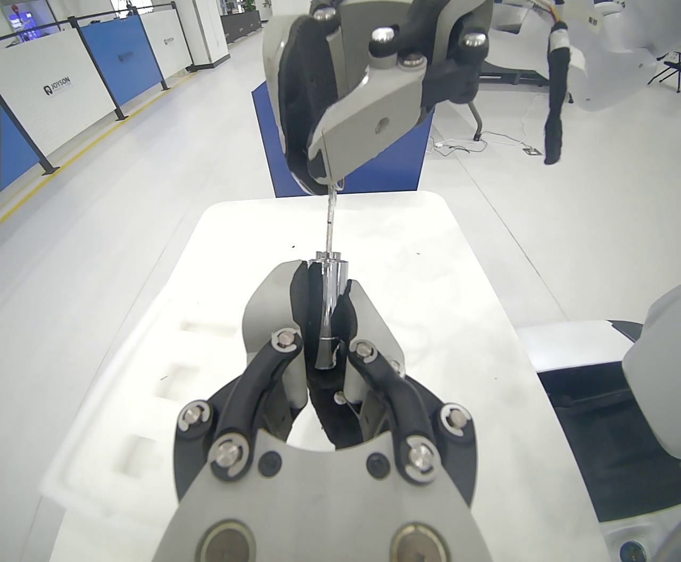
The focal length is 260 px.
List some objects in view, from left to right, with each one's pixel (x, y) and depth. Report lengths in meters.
- white foam tray: [114, 466], 0.265 m
- blue barrier panel: [122, 52], 3.137 m
- white barrier panel: [163, 30], 3.797 m
- blue barrier panel: [398, 167], 0.635 m

